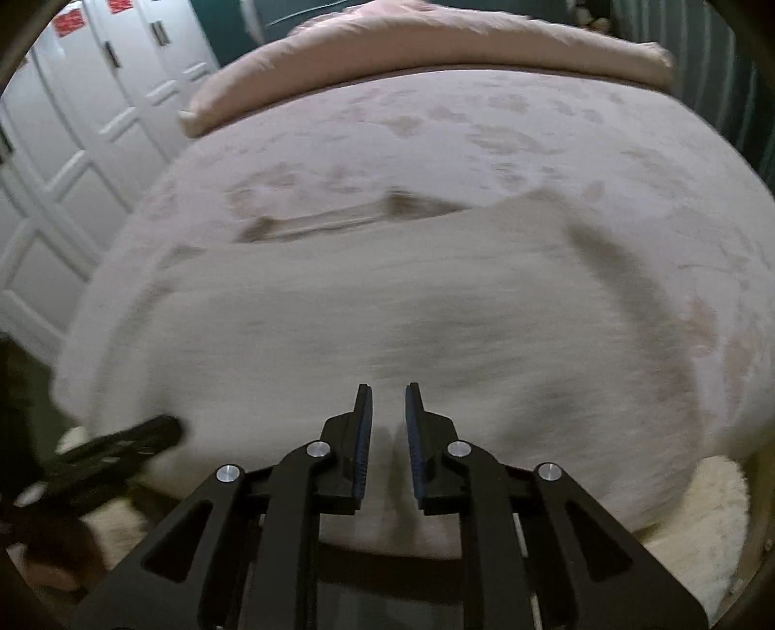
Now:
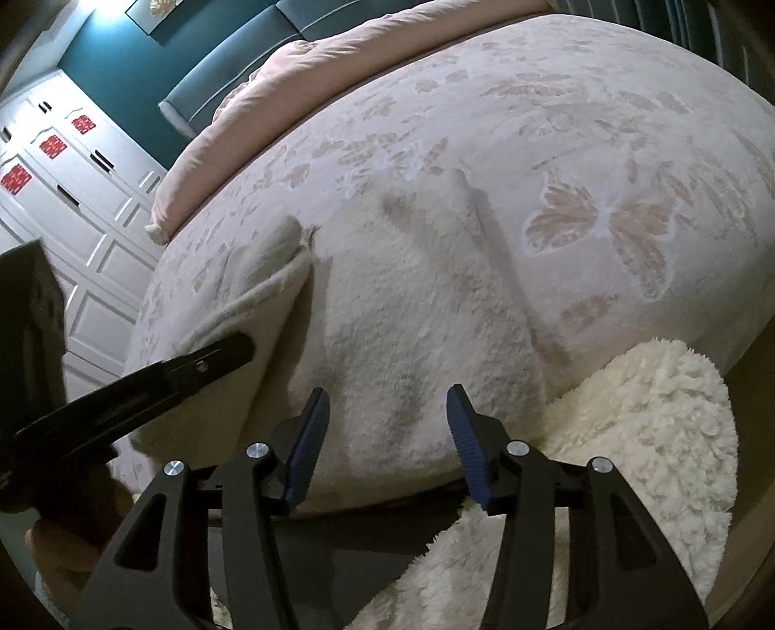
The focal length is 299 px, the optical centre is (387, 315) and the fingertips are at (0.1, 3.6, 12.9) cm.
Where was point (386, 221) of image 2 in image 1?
[575, 253]
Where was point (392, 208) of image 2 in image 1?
[586, 242]
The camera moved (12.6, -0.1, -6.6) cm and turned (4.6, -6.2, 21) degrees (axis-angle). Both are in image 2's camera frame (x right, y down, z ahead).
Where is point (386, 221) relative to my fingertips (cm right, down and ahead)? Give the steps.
Same point in image 1: (575, 253)
Lens distortion: too large to triangulate
Estimated depth ≈ 21.7 cm
Right of the camera ≈ -0.1 cm
Down from the camera ≈ -7.1 cm
Offset = (right, down, depth) - fingertips = (-0.1, -7.1, 21.7) - (0.1, 3.6, 12.9) = (-0.2, -10.7, 8.8) cm
Is that point where the fingertips would close? no
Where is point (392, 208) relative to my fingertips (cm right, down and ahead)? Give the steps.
Same point in image 1: (586, 242)
Lens distortion: too large to triangulate
Estimated depth ≈ 22.1 cm
Right of the camera ≈ 0.3 cm
Down from the camera ≈ -8.2 cm
Offset = (right, down, depth) - fingertips = (0.3, -8.2, 22.1) - (0.1, 3.6, 12.9) = (0.2, -11.8, 9.2) cm
Is that point where the fingertips would close? no
